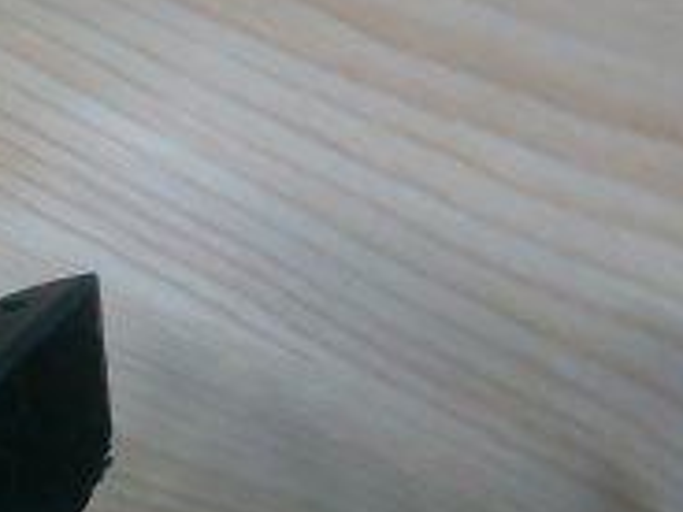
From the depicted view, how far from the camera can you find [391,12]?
166mm

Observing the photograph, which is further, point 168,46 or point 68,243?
point 168,46

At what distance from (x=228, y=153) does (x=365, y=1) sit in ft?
0.154

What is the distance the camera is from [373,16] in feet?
0.543

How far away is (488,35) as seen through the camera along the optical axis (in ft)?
0.531

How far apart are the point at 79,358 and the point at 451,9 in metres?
0.113

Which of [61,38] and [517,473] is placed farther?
[61,38]

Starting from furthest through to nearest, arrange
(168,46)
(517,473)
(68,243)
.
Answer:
(168,46)
(68,243)
(517,473)

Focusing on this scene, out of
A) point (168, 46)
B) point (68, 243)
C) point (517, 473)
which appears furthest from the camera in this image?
point (168, 46)

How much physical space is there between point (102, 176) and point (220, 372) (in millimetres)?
45

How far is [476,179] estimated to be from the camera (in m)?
0.143

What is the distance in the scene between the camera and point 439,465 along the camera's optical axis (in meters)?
0.116

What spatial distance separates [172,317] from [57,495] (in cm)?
5.2

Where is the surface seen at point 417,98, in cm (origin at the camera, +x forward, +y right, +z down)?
(15.3, 1.4, -3.0)

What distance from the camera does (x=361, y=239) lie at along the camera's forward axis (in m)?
0.137

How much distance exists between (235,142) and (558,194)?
5.9 cm

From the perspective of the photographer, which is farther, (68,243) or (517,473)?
(68,243)

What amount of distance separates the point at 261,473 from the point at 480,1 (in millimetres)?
106

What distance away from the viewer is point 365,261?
13.5 cm

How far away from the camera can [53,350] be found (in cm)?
8.0

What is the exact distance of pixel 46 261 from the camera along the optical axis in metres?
0.136

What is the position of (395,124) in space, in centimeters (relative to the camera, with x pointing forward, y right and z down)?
(15.0, 1.0, -2.4)

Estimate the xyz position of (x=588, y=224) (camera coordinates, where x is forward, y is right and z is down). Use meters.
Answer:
(0.137, 0.042, -0.005)
